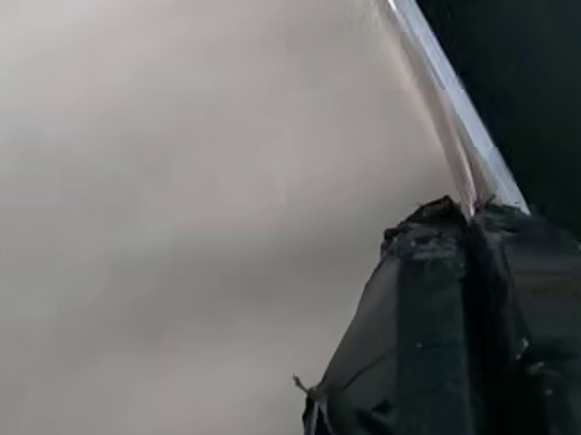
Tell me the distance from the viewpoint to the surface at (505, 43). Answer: 109 millimeters or so.
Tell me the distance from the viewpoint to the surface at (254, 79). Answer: 117 millimeters or so.
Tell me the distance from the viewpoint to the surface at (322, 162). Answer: 110 millimeters or so.
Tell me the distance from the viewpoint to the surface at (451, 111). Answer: 107 millimeters or so.
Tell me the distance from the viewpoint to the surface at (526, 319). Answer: 64 millimeters or so.
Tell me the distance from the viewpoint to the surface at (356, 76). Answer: 114 millimeters or so.
